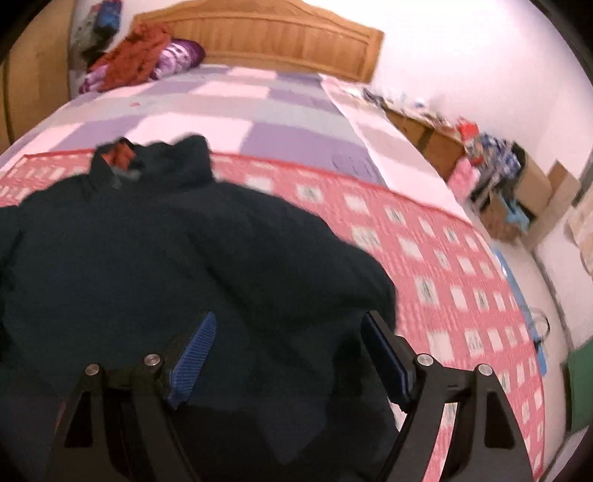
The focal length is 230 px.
How far is point column 350, row 174 from me, looking through this camera?
45.3 centimeters.

Work out whether point column 252, row 112 or point column 338, row 165 is the more distant one.
I'd go with point column 252, row 112.

Depth-wise, point column 350, row 98 or point column 186, row 84: which comes first?
Point column 186, row 84 is closer.

Could you check if point column 458, row 312 is closer to the camera than 21 centimeters?
no

how far point column 289, row 160 from point column 252, row 112
Just about 30.9 centimeters.

Let me know the depth of point column 289, row 160.
It's 43.1 centimeters away.

